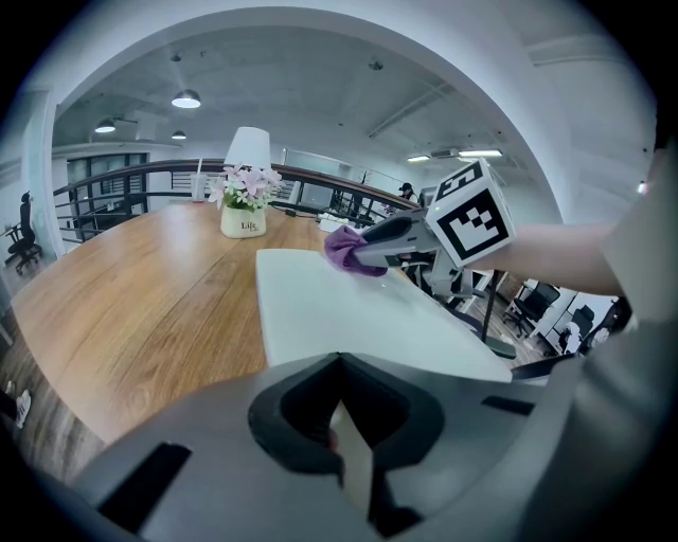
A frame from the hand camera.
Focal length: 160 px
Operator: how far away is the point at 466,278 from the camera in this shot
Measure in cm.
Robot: 18.9 cm.
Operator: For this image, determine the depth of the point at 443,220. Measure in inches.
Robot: 4.7 in.
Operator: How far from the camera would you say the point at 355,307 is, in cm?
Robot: 16.3 cm.
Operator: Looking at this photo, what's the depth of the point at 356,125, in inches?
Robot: 151.3 in.
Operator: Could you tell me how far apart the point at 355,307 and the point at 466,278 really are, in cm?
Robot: 16.6 cm.
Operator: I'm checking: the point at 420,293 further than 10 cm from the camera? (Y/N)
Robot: Y.
